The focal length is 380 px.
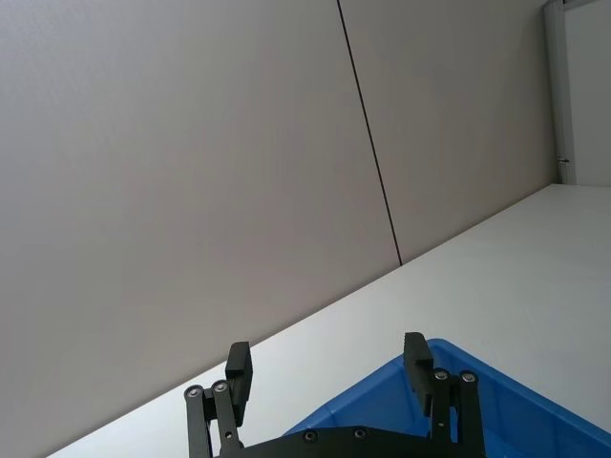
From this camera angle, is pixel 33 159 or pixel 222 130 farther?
pixel 222 130

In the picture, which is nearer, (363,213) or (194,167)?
(194,167)

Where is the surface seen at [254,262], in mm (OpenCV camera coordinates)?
(-74, 56, 529)

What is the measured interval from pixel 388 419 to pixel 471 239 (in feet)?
1.413

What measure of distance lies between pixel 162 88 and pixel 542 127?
2.331 feet

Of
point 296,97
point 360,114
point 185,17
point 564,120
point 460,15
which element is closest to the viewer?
point 185,17

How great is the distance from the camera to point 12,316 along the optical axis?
0.410 m

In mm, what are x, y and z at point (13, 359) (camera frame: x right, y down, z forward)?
(-328, 152, 417)

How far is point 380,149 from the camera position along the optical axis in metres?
0.597

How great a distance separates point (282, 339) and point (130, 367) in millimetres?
197

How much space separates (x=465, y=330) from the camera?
44.9 cm

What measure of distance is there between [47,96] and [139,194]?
0.139 m

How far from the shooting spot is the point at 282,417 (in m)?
0.398

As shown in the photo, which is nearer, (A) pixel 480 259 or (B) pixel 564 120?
(A) pixel 480 259

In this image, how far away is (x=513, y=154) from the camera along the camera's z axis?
2.387ft

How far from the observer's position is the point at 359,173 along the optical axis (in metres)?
0.586

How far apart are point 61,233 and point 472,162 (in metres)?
0.649

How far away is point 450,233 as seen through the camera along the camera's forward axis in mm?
694

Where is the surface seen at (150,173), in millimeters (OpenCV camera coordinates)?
(-192, -61, 459)

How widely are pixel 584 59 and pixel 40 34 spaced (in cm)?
81.5

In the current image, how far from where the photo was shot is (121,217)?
1.481 ft

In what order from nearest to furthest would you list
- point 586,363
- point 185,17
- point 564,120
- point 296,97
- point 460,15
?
point 586,363, point 185,17, point 296,97, point 460,15, point 564,120

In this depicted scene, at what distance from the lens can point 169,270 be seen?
47.9 cm
